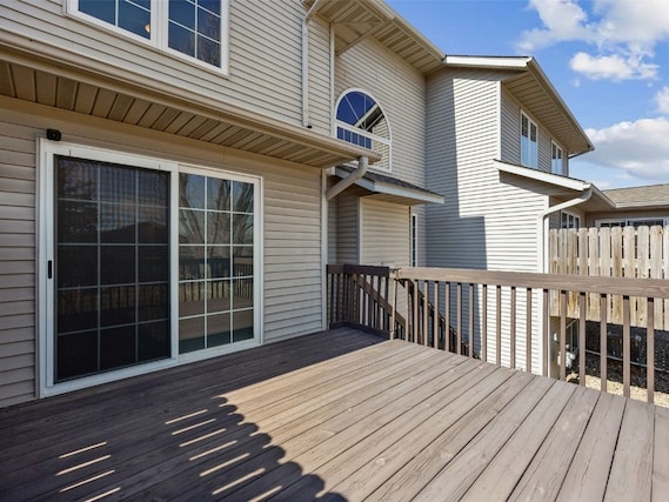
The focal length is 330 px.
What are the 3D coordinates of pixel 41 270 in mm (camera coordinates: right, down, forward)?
(-2241, 153, 2538)

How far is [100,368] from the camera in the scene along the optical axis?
2.83 meters

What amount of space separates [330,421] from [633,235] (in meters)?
5.94

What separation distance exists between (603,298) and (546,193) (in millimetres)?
4982

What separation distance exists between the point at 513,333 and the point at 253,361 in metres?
2.60

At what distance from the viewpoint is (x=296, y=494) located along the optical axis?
1502 mm

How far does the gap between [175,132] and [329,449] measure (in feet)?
10.0

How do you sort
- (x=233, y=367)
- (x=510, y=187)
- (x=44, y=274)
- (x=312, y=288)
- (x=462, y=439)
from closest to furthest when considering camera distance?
(x=462, y=439) < (x=44, y=274) < (x=233, y=367) < (x=312, y=288) < (x=510, y=187)

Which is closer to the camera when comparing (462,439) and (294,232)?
(462,439)

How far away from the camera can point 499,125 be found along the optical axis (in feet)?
24.9

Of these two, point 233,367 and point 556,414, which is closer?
point 556,414

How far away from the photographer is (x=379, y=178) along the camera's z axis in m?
5.81

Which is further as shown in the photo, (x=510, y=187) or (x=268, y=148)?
(x=510, y=187)

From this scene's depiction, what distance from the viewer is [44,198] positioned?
2555mm

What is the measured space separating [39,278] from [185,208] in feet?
4.16

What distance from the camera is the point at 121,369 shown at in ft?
9.59

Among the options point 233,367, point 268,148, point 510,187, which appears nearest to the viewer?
point 233,367

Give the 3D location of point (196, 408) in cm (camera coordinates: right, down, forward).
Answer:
(-98, 112, 236)

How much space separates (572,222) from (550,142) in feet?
10.5

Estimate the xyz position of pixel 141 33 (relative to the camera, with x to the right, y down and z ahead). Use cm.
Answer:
(-193, -218, 331)

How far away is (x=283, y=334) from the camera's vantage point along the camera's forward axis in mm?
4217

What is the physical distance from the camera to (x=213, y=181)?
3.57 m

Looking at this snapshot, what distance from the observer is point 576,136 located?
11.4 m
